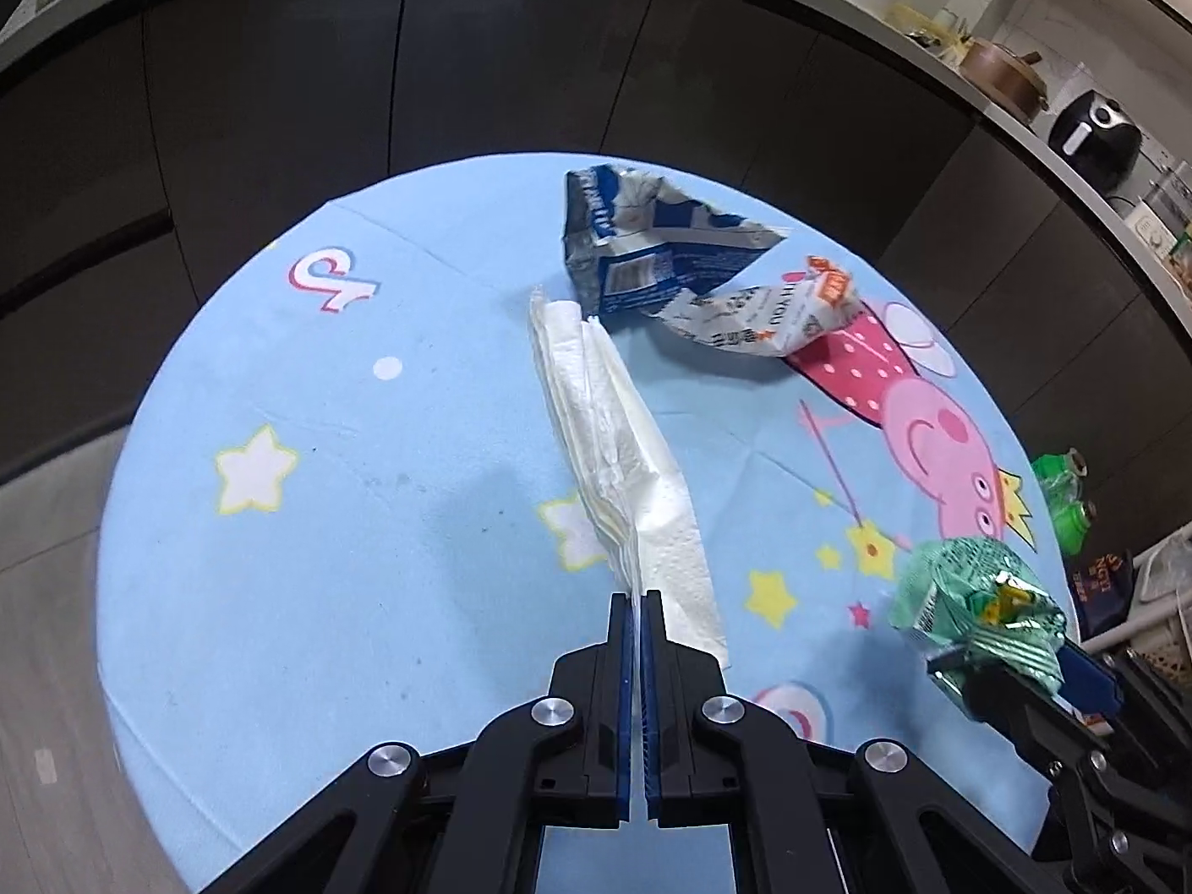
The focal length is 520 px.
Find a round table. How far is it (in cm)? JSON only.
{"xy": [327, 511], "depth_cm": 16.7}
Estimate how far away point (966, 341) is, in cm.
121.0
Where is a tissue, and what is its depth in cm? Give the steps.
Location: (615, 444)
Edge pixels: (583, 501), (676, 461)
Apparent size = √((676 − 583)² + (501 − 461)²) = 101 px
Real size ≈ 3.0 cm
Distance from the camera = focal length × real size / apparent size = 520 × 3.0 / 101 = 15.4 cm
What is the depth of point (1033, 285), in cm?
96.6
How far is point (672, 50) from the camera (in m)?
0.578
